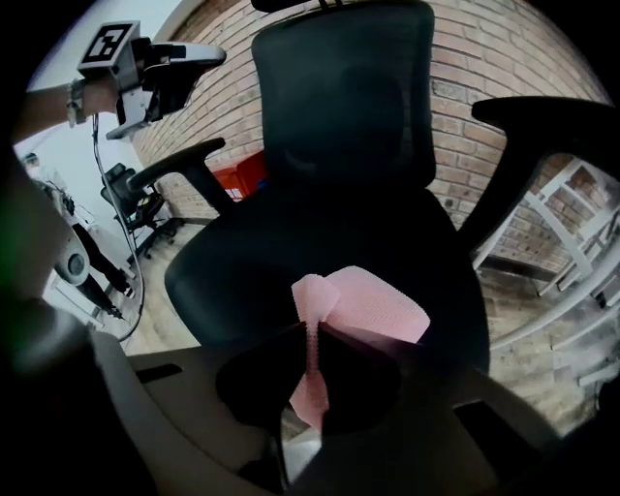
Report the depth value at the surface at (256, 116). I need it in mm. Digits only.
509
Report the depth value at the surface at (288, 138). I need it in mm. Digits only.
366
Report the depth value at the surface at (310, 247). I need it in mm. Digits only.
240
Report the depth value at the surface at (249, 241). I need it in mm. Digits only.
266
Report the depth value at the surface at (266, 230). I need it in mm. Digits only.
285
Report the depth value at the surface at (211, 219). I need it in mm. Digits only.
1325
